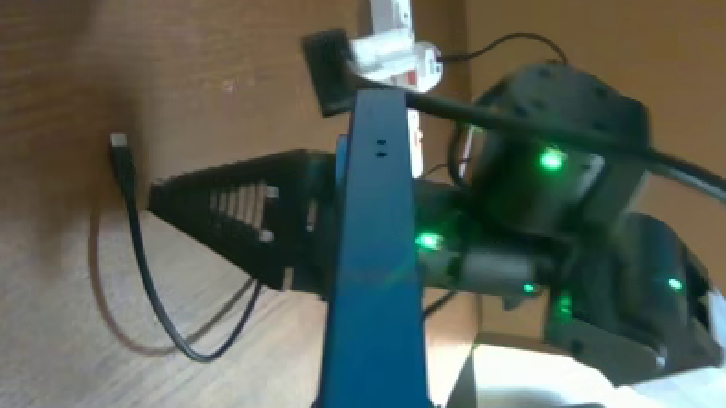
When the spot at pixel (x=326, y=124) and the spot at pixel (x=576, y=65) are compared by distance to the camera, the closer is the spot at pixel (x=326, y=124).
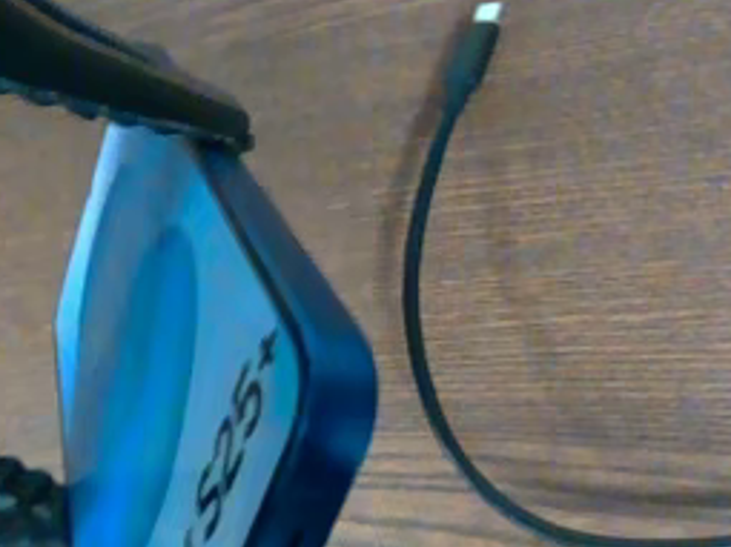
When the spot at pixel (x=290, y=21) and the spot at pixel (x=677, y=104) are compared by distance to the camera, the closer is the spot at pixel (x=677, y=104).
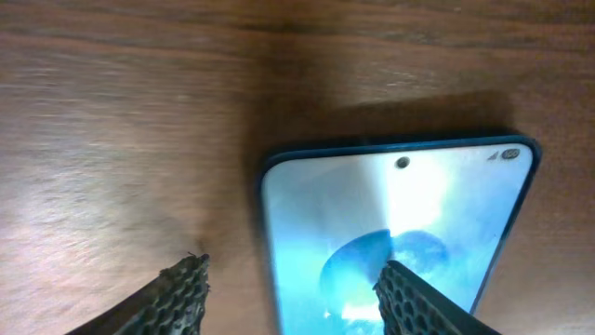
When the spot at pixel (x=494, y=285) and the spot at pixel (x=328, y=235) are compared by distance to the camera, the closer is the spot at pixel (x=328, y=235).
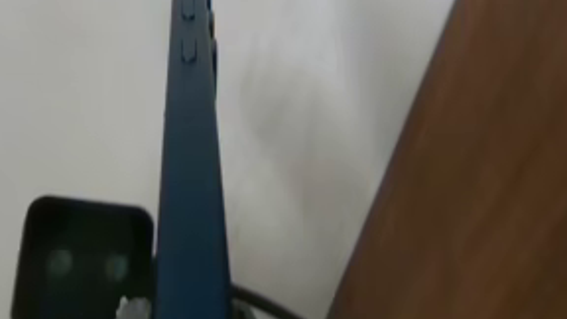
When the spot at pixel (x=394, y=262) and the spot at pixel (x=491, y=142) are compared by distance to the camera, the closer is the spot at pixel (x=491, y=142).
